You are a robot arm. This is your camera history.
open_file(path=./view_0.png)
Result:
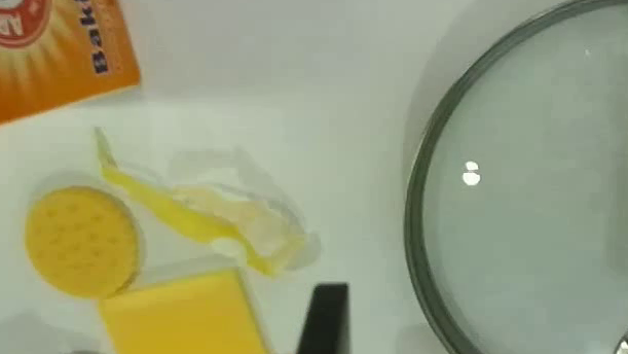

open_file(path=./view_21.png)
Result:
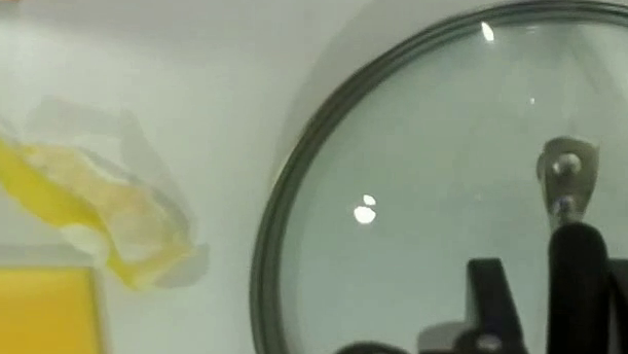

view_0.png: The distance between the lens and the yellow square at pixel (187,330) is 12.9 inches.
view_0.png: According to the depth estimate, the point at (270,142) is 11.7 inches from the camera.
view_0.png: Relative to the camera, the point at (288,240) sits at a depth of 12.1 inches.
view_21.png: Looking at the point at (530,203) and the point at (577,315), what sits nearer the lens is the point at (577,315).
